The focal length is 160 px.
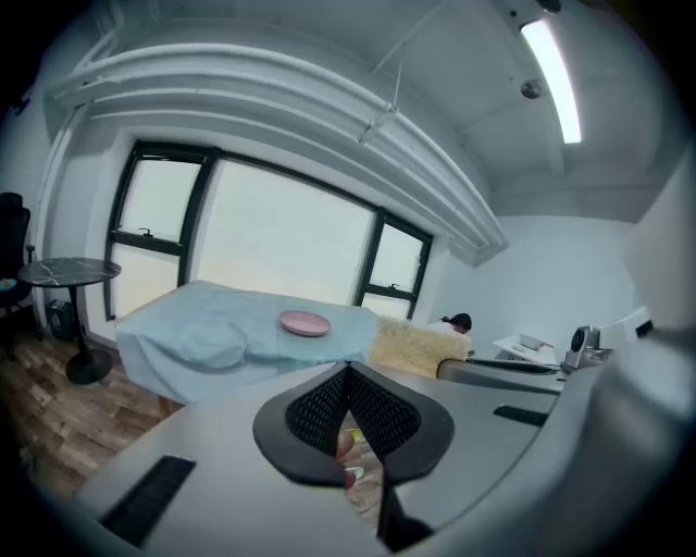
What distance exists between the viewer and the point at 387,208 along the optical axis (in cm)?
166.4

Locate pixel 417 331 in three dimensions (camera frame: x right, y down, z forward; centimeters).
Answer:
(6.1, 4.7, 13.7)

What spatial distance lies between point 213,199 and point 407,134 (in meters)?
1.569

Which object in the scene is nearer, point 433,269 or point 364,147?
point 364,147

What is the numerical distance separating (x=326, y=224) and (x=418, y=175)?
95.5 cm

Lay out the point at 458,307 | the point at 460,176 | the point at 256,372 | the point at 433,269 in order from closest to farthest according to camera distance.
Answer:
1. the point at 256,372
2. the point at 460,176
3. the point at 433,269
4. the point at 458,307

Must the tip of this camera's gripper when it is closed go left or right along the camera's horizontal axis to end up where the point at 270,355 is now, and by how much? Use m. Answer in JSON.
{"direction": "left", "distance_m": 0.245}

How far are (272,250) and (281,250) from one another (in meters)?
0.077

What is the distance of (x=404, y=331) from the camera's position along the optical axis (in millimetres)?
143

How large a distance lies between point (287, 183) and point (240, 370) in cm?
149.0

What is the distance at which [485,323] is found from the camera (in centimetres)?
201.0

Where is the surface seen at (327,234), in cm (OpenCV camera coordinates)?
(-19.8, -43.0, 154.8)

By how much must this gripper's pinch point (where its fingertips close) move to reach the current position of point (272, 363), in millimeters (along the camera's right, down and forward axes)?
(-236, 203, 326)

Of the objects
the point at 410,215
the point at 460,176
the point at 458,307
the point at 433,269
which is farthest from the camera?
the point at 458,307

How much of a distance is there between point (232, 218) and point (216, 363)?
1.286 m

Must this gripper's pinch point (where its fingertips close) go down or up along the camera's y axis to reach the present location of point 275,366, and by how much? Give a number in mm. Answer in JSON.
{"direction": "down", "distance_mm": 209}

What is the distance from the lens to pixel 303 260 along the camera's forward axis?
1.492 metres

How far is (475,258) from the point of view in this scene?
2337mm

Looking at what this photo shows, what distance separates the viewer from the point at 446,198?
57.73 inches

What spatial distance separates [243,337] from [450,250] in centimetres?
225.3

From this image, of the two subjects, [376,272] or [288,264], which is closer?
[288,264]

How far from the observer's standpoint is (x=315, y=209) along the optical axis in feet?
4.799

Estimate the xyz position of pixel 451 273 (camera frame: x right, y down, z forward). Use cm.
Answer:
(140.1, -7.1, 200.9)

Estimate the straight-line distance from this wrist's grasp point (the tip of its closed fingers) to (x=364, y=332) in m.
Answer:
0.780

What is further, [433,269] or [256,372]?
[433,269]

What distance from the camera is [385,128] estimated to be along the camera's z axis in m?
0.844

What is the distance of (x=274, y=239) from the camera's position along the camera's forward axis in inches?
53.38
